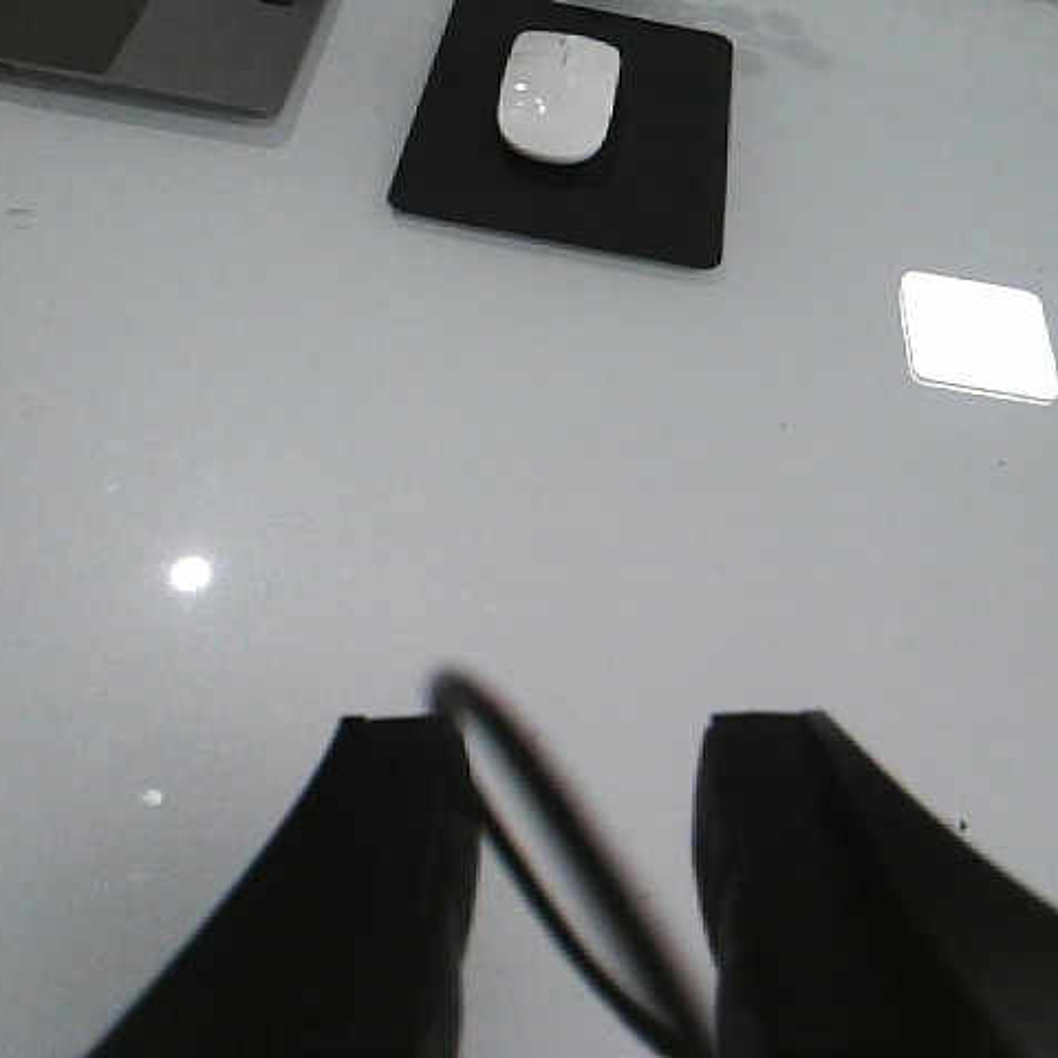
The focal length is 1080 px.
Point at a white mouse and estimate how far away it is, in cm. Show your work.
Position in the image: (558, 76)
Edges: (500, 88), (613, 107)
Size in pixels = sqrt((613 - 500)**2 + (107 - 88)**2) = 115 px
Real size ~ 5.8 cm
Distance from the camera = focal length * real size / size in pixels = 1080 * 5.8 / 115 = 54.5 cm
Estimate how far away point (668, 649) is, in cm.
40.1
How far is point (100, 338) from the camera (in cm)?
44.9
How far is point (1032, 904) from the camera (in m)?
0.076
